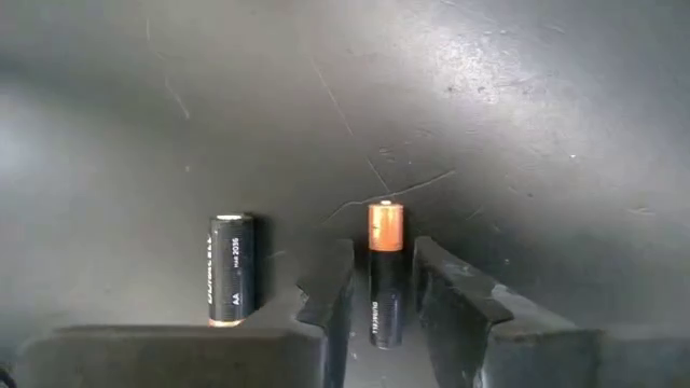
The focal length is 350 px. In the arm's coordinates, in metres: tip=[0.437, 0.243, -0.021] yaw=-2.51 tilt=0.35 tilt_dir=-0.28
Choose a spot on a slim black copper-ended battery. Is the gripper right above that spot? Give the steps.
Slim black copper-ended battery: pixel (385, 268)
Going straight down, the gripper lands at: (382, 255)
Gap right in the image ≈ 0.004 m
Gap up in the image ≈ 0.006 m, after correcting for the viewing angle (in raw pixels, the point is below the landing spot)
Image right, in the arm's axes = (cos(yaw), sin(yaw)) = (cos(-2.51), sin(-2.51)) = (-0.807, -0.590)
Image up, in the arm's axes = (-sin(yaw), cos(yaw)) = (0.590, -0.807)
Move = gap right × image right + gap up × image up = 0.004 × (-0.807, -0.590) + 0.006 × (0.590, -0.807) = (0.000, -0.007) m
Goal = tip + move = (0.437, 0.243) + (0.000, -0.007) = (0.437, 0.236) m
Length of the move = √(0.000² + (-0.007)²) = 0.007 m
Lined up (within 0.02 m)? 0.007 < 0.02, so yes
